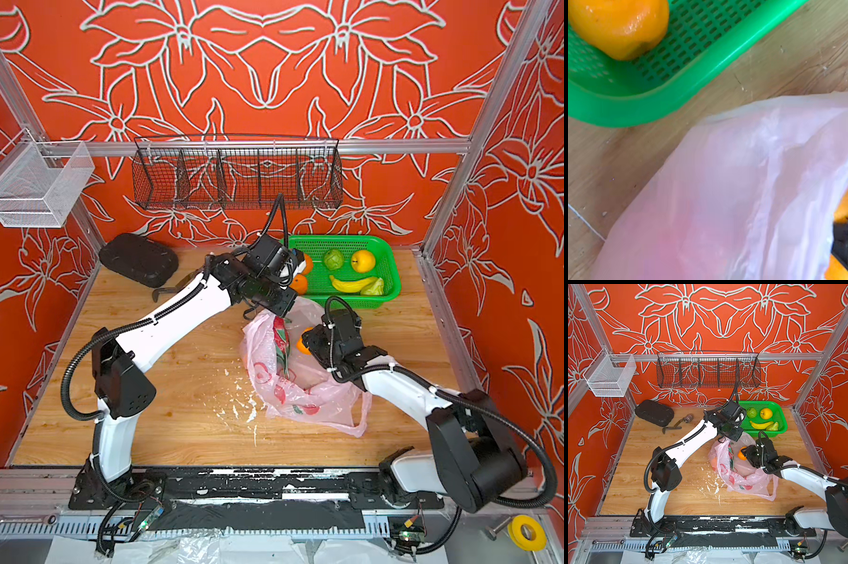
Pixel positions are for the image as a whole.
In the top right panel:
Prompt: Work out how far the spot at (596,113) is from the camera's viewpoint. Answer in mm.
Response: That's 216 millimetres.

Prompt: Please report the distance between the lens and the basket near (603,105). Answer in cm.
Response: Its depth is about 21.7 centimetres.

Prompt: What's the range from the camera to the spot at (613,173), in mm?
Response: Close to 308 millimetres.

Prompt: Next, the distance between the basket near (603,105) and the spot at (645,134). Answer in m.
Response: It comes to 0.093 metres.

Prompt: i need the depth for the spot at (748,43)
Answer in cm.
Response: The camera is 21.1 centimetres from the spot at (748,43).

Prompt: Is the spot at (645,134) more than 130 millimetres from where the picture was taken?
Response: yes

